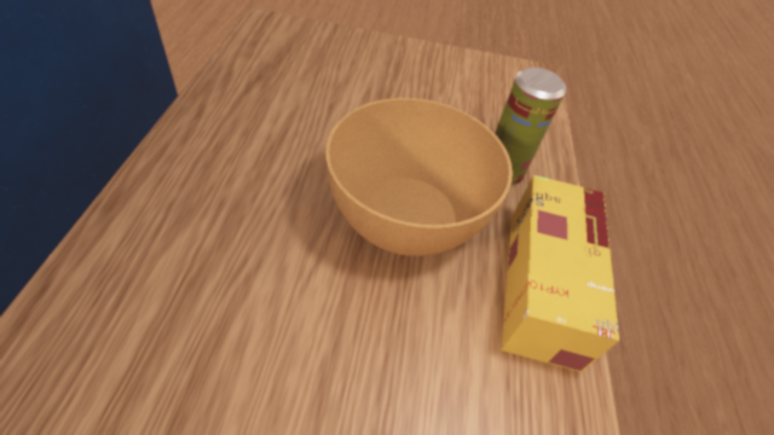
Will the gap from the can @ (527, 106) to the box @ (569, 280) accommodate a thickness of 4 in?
Nope
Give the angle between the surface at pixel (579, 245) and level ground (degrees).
0 deg
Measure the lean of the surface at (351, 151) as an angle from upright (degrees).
19 deg
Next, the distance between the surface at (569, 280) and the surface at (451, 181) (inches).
7 in
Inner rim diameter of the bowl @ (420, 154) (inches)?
7 in
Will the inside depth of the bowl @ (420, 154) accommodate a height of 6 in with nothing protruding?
Nope
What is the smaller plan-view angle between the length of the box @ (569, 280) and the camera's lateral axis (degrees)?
76 deg
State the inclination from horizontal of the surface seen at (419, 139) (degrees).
69 deg
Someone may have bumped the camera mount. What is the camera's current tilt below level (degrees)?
50 deg
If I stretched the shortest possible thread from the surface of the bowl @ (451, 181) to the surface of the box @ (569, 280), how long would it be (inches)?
1 in
